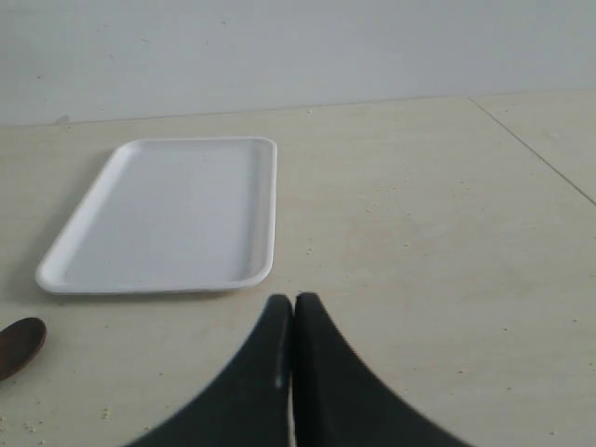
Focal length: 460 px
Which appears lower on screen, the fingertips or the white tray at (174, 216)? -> The fingertips
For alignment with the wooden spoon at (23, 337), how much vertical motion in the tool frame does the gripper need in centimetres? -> down 12.8
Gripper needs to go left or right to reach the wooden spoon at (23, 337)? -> left
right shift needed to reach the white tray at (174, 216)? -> Nope
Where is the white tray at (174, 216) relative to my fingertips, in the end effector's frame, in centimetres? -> left 11.6; down 9.9; forward 32.3
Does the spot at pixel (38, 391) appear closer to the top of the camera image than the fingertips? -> Nope
